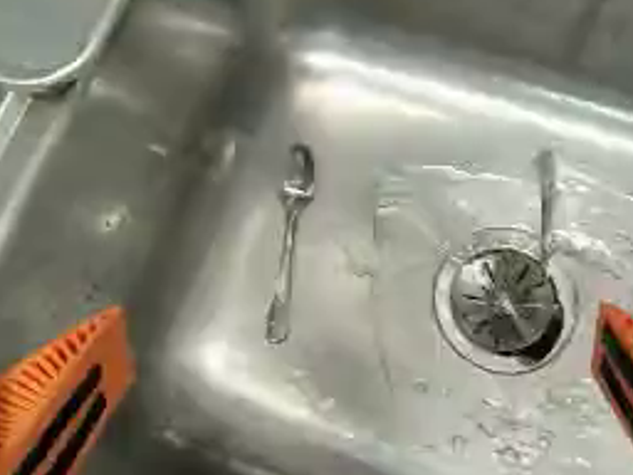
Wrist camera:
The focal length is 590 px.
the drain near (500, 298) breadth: 9.8 cm
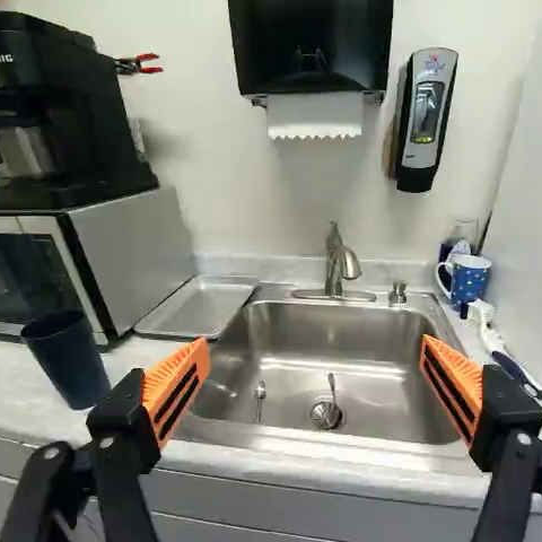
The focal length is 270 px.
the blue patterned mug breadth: 13.2 cm
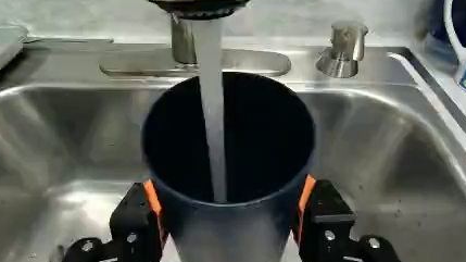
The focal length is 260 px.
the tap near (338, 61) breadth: 4.2 cm
